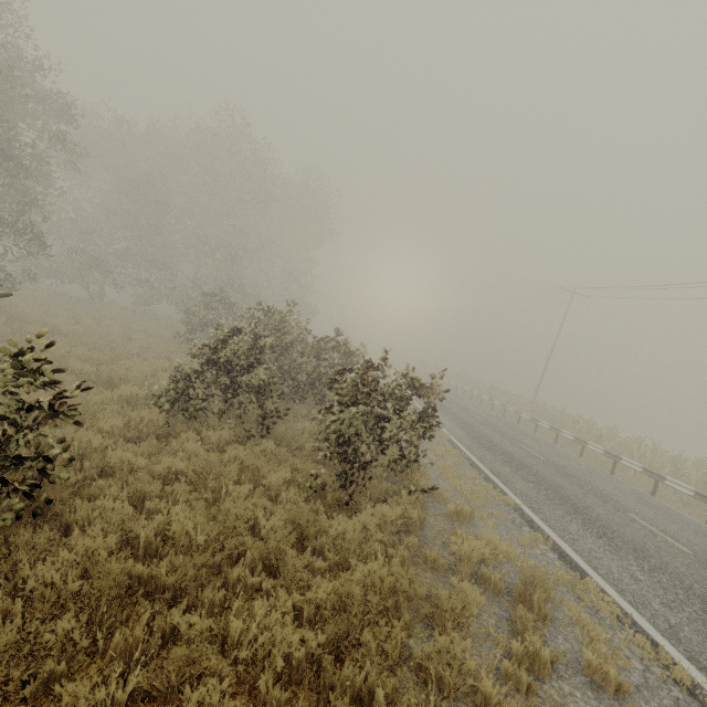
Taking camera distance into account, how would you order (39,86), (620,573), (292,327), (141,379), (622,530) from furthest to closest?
(39,86)
(292,327)
(141,379)
(622,530)
(620,573)

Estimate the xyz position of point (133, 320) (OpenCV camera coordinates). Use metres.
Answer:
(-14.15, -2.09, 22.70)

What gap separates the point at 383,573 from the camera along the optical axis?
4.44 meters

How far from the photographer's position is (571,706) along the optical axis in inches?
147

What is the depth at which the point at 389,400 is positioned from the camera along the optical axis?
758 cm

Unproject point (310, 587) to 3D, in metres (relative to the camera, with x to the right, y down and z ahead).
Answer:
(-0.52, 2.86, 4.32)

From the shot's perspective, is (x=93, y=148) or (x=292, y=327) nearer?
(x=292, y=327)

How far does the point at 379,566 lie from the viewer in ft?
15.2

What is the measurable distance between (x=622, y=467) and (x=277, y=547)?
1912cm

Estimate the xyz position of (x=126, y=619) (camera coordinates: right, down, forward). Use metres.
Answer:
(-2.32, 2.72, 3.62)

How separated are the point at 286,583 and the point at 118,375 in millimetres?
8376

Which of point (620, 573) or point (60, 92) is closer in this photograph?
point (620, 573)

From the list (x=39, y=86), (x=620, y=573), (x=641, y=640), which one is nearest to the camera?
(x=641, y=640)

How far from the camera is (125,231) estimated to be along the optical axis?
25.8 m

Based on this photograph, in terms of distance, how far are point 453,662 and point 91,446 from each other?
6.33 metres

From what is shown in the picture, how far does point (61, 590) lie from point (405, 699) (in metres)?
3.51

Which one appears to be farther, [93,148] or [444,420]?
[93,148]

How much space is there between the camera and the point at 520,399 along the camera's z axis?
28156mm

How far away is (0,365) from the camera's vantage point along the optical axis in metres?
3.08

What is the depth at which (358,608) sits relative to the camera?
3.96 metres

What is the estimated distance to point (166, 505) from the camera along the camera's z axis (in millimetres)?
5309

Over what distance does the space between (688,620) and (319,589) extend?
5.89 metres
